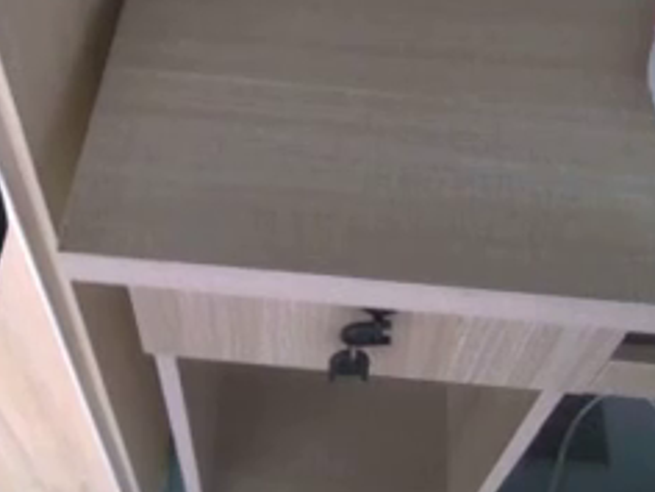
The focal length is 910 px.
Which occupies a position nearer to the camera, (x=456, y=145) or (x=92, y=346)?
(x=456, y=145)

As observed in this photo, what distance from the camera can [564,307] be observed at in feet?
1.545

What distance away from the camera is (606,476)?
1.144 metres

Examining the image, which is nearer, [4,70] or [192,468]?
[4,70]

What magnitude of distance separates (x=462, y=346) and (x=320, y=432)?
51.0 centimetres

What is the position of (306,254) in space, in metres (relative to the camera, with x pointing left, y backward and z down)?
(0.012, -0.467, 0.004)

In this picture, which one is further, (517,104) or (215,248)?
(517,104)

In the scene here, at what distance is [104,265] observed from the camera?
18.28 inches

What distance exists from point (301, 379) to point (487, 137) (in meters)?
0.587

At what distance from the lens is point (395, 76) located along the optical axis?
0.539 meters

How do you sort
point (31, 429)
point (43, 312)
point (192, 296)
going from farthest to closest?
point (31, 429)
point (43, 312)
point (192, 296)

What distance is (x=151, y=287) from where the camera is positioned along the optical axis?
511mm

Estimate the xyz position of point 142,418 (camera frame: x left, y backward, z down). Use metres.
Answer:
(0.179, -0.880, 0.164)

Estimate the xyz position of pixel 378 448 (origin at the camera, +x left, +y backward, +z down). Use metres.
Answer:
(-0.052, -1.022, 0.221)

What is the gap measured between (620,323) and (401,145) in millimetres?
146

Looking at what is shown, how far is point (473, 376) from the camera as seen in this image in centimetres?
58.4

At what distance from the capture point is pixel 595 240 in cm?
48.5

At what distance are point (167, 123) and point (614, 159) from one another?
24.4 cm

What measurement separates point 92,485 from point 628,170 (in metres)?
0.613

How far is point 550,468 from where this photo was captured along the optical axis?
1144mm

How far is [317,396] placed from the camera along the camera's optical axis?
41.28 inches

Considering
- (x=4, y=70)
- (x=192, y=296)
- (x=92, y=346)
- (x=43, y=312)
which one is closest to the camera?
(x=4, y=70)

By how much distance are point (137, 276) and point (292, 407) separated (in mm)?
593
